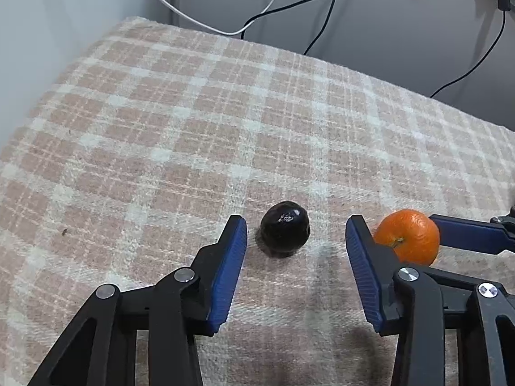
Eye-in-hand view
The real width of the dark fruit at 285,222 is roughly 2.6 cm.
